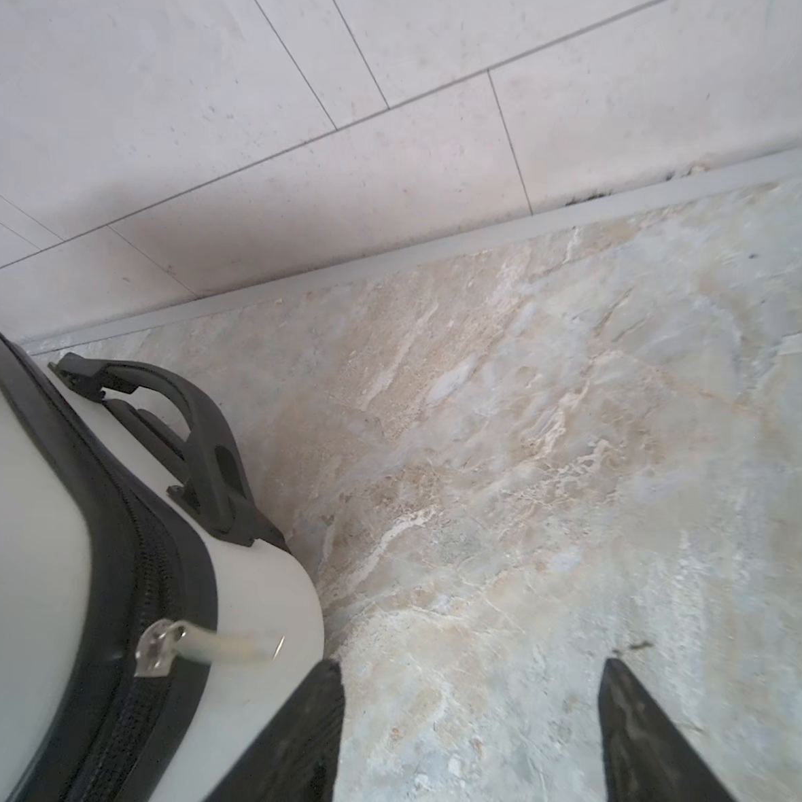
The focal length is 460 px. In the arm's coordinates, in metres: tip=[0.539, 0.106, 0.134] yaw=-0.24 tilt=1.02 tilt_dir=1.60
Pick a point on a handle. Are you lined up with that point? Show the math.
Handle: pixel (212, 494)
Where the gripper would land if it went straight down: (565, 689)
Gap right in the image ≈ -0.124 m
Gap up in the image ≈ 0.069 m
Image right, in the arm's axes = (cos(yaw), sin(yaw)) = (cos(-0.24), sin(-0.24)) = (0.971, -0.238)
Image up, in the arm's axes = (-sin(yaw), cos(yaw)) = (0.238, 0.971)
Move = gap right · image right + gap up · image up = -0.124 · (0.971, -0.238) + 0.069 · (0.238, 0.971) = (-0.104, 0.097) m
Goal = tip + move = (0.539, 0.106) + (-0.104, 0.097) = (0.435, 0.203) m
Length of the move = √((-0.104)² + 0.097²) = 0.142 m
Lined up (within 0.02 m)? 0.142 ≥ 0.02, so no
